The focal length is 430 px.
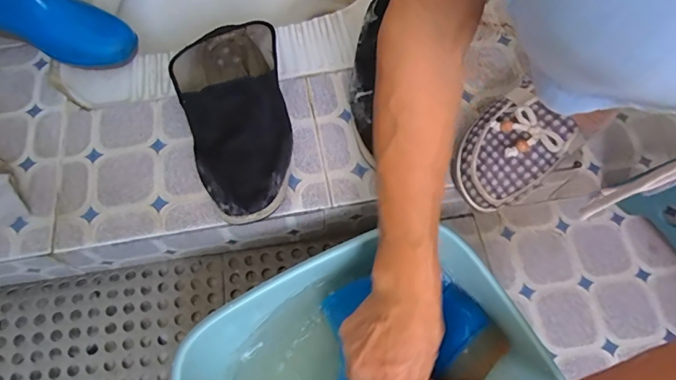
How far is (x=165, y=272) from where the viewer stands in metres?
0.536

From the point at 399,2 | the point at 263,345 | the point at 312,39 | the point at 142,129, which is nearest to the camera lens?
the point at 399,2

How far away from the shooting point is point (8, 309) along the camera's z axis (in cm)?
49.9

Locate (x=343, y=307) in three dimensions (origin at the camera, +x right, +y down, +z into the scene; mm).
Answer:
(5, 118, 437)

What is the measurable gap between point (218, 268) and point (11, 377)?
0.258 m

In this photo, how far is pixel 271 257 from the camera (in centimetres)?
54.7

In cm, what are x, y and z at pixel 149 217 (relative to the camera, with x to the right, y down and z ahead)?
(-20.8, 3.0, 46.5)

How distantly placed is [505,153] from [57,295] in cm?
54.7

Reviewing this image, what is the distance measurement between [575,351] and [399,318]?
0.951 ft

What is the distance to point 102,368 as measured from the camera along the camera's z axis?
489 mm

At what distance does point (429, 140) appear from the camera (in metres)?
0.355

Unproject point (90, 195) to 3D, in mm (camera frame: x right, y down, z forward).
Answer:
(-284, 6, 478)

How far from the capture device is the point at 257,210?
436mm

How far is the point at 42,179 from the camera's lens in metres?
0.485

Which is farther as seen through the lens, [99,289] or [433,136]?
[99,289]

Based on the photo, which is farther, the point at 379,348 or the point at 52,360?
the point at 52,360

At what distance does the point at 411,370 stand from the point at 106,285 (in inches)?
15.28

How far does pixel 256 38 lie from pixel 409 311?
372 millimetres

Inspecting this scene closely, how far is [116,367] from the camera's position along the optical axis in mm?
491

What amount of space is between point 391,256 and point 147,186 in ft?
0.962

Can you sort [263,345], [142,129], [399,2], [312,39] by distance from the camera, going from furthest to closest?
[312,39], [142,129], [263,345], [399,2]

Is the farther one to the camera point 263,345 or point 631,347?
point 631,347

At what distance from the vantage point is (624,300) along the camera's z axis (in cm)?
55.5
